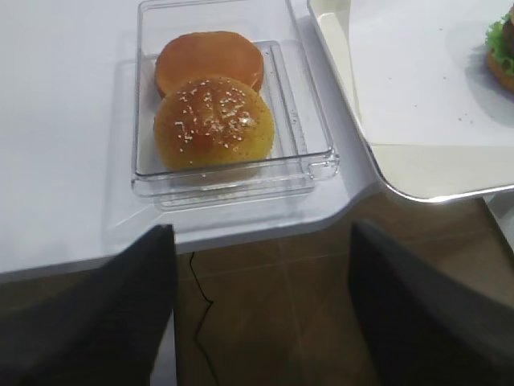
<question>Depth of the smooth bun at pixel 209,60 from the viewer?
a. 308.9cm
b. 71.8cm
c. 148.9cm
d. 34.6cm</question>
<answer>d.</answer>
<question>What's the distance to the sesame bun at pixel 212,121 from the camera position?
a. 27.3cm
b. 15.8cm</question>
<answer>a.</answer>
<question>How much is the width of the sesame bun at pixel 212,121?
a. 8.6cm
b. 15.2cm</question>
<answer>a.</answer>
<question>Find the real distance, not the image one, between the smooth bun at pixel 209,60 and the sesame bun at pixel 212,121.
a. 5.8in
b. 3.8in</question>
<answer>b.</answer>
